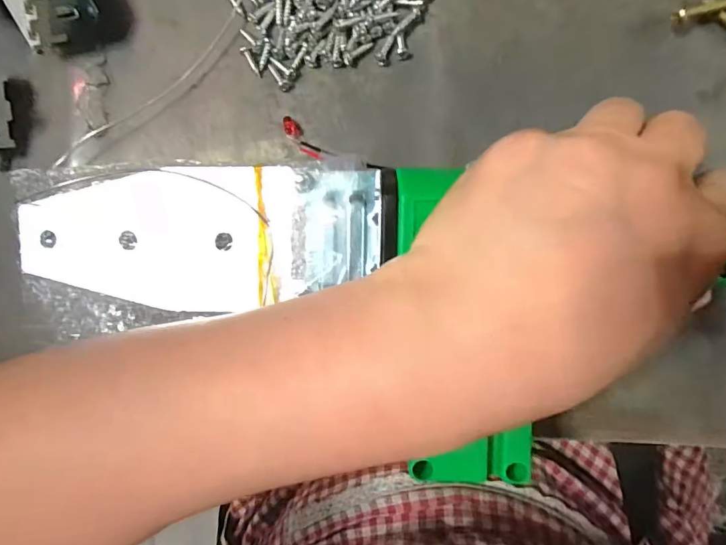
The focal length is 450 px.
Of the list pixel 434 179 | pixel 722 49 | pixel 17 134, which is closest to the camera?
pixel 434 179

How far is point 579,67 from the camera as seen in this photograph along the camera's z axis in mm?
200

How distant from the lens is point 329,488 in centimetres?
29.6

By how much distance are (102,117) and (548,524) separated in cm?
31.8

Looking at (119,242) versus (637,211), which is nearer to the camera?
(637,211)

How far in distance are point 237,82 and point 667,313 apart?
7.57 inches

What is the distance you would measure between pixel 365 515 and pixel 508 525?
3.23 inches

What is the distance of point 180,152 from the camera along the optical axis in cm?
21.3

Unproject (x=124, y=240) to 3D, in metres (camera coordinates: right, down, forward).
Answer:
(-0.099, -0.013, 0.185)

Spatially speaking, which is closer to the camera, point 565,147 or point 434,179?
point 565,147

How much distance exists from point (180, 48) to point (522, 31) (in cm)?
15.5

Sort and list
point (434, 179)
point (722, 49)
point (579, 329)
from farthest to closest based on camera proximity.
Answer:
point (722, 49) > point (434, 179) > point (579, 329)

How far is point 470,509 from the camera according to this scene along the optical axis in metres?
0.259

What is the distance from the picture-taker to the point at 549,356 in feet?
0.383

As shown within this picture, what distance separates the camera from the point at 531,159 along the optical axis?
131 mm

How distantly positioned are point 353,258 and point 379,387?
0.077 meters

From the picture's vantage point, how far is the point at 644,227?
0.394 ft

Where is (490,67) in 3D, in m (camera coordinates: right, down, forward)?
(0.055, -0.090, 0.204)

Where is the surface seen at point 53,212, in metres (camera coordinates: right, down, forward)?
(-0.130, -0.025, 0.186)

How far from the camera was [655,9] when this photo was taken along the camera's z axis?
0.195 metres

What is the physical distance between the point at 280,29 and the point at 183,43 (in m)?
0.048

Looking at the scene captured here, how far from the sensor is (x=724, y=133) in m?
0.198
